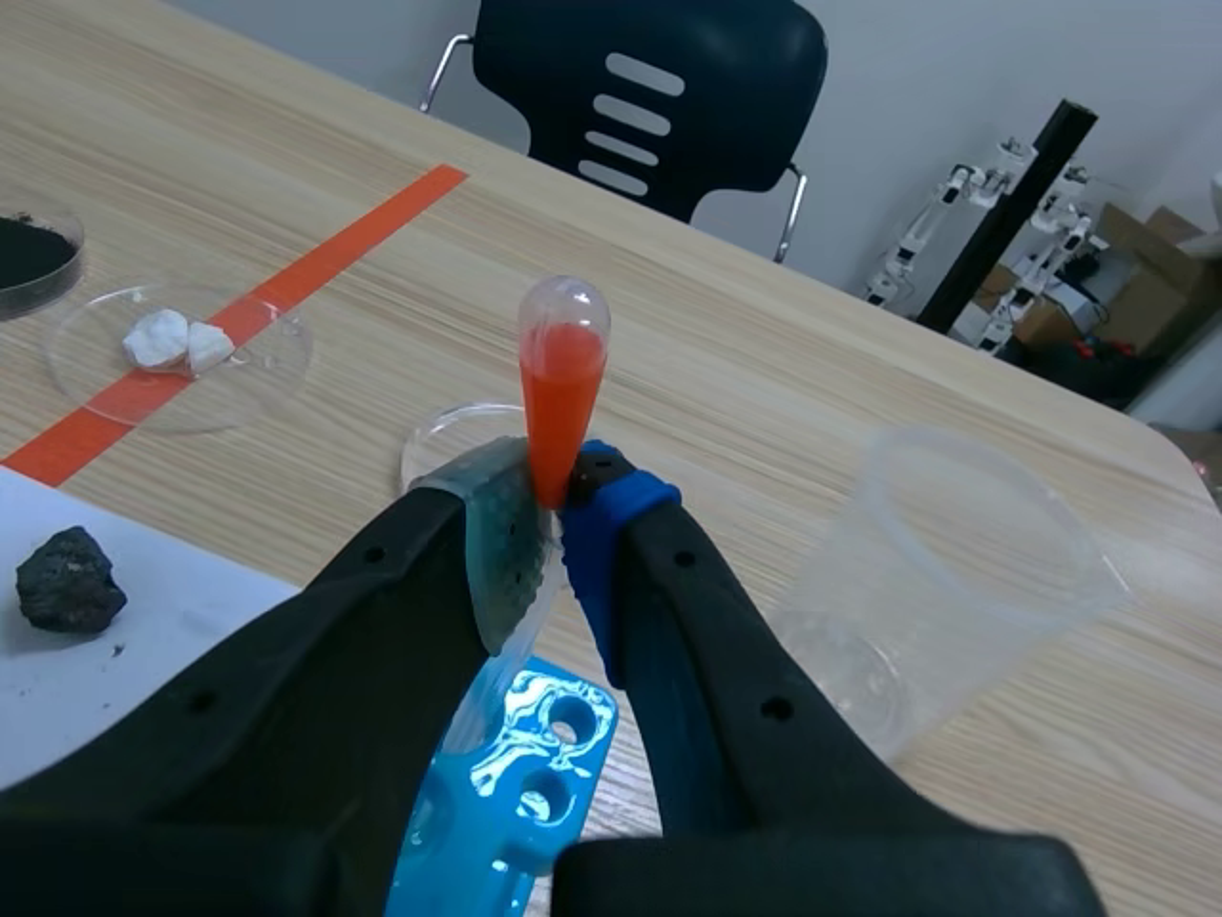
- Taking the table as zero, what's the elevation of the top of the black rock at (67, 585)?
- 1.6 cm
